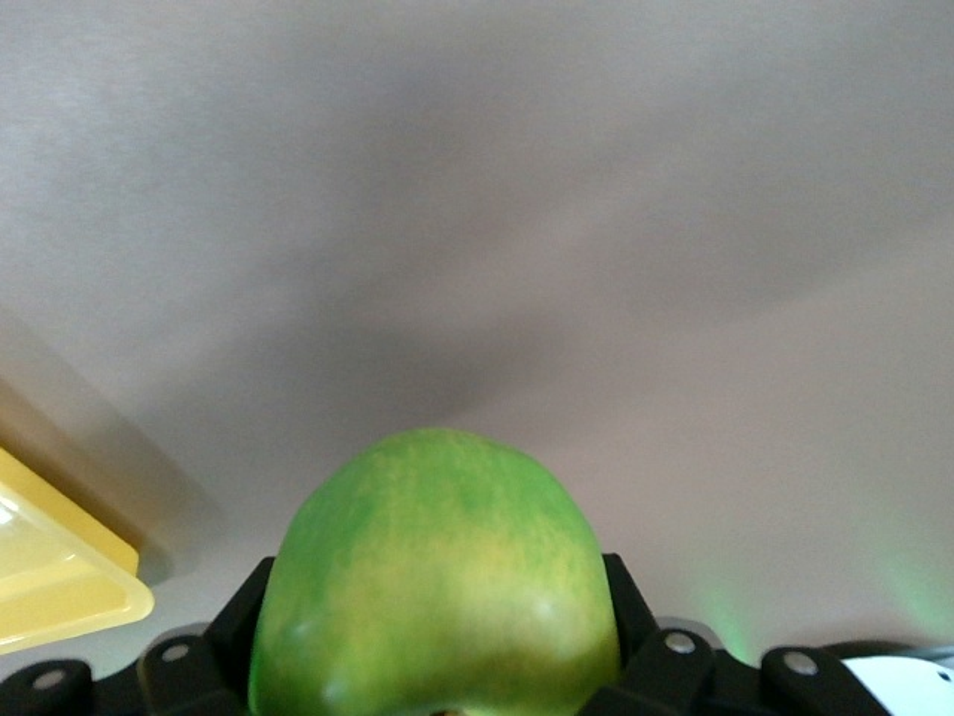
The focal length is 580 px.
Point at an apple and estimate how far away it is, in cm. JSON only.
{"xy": [438, 585], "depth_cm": 10.2}
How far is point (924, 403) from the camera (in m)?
0.287
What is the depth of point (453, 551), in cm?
10.5
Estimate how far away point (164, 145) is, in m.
0.217
